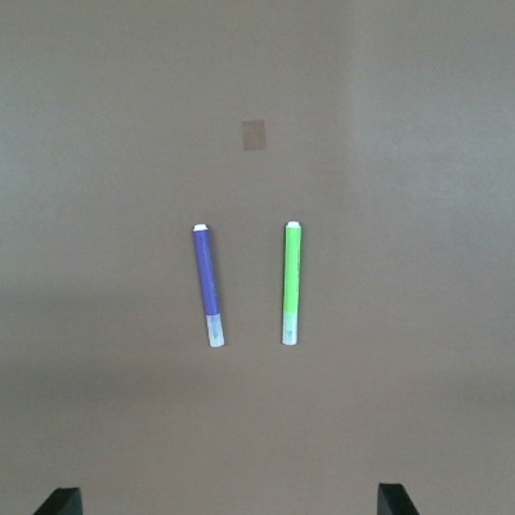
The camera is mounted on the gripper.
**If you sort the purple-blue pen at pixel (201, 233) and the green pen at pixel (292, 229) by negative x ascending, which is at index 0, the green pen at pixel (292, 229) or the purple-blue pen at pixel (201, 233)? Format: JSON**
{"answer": "the green pen"}

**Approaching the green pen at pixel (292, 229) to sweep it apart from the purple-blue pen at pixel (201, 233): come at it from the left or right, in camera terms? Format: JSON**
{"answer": "left"}

